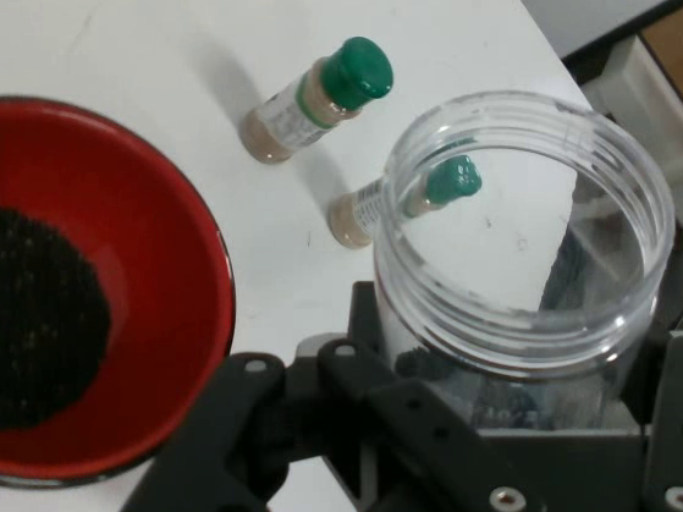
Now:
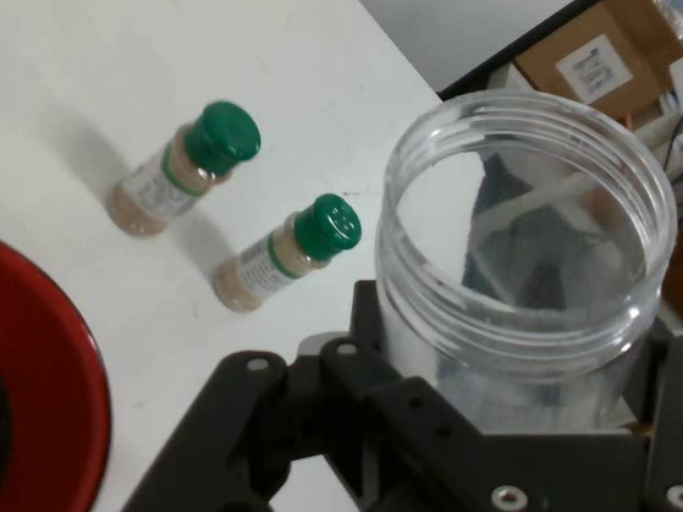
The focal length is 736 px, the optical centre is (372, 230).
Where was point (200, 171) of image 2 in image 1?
[333, 105]
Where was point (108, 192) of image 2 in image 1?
[242, 118]
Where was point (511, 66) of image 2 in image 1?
[636, 39]
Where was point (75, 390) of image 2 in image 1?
[206, 292]
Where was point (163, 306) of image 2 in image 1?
[282, 231]
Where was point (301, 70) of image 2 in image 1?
[428, 20]
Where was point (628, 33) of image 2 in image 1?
out of view
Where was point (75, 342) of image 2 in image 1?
[210, 248]
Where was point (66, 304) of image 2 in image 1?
[206, 213]
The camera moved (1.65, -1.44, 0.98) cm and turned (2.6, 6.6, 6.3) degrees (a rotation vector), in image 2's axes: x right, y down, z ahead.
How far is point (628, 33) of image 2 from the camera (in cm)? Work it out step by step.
Match in image 1: out of view, so can't triangulate
Depth ≈ 122.0 cm
